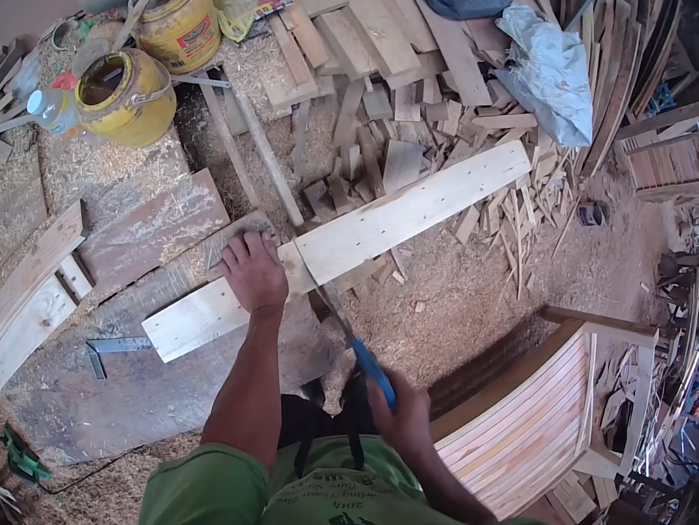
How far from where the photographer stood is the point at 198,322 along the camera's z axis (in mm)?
487

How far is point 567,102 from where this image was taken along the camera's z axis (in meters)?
0.643

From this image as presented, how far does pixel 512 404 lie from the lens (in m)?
1.100

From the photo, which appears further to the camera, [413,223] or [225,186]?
[225,186]

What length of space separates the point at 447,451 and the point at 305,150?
136.8cm

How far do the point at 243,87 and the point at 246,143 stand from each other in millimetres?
243

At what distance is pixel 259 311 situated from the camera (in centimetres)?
46.2

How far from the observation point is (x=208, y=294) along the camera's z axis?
0.486 m

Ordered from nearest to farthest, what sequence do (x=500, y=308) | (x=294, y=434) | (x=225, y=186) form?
(x=294, y=434), (x=225, y=186), (x=500, y=308)

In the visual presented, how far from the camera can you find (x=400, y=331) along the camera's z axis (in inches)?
52.69

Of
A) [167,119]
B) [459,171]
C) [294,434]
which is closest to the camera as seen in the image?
[167,119]

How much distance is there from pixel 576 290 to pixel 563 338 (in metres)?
0.536

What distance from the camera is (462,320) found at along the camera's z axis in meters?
1.417

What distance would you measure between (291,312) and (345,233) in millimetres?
185

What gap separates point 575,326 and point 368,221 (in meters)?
1.422

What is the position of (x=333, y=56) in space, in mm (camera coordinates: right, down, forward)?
(-28, -486, 567)

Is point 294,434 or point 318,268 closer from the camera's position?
point 318,268

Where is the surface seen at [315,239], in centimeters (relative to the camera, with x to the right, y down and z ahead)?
(-6.2, -4.2, 52.9)

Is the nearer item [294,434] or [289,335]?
[289,335]

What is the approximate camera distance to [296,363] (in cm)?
57.0

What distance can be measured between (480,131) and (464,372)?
1.242m

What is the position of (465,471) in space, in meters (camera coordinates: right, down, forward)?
(0.609, 1.044, 1.113)

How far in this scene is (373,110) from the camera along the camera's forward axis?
34.34 inches
